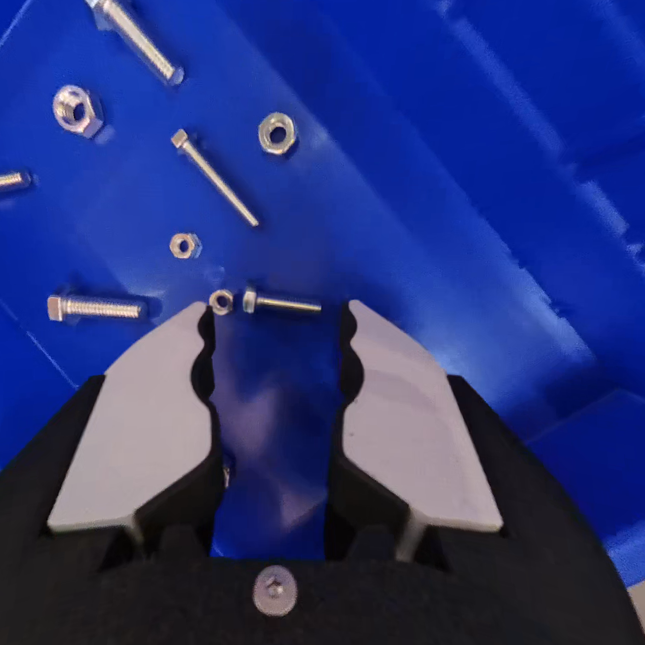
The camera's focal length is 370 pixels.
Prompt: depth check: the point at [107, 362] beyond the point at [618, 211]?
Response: yes

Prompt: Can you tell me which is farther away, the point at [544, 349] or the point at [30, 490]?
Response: the point at [544, 349]

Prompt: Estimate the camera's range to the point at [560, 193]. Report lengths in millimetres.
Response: approx. 102 millimetres

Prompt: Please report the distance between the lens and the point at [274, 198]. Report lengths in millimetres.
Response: approx. 146 millimetres

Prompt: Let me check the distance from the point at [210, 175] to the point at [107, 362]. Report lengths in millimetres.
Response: approx. 98 millimetres

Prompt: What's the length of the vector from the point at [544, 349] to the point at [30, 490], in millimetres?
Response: approx. 162 millimetres

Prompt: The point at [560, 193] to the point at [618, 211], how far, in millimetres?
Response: approx. 14 millimetres

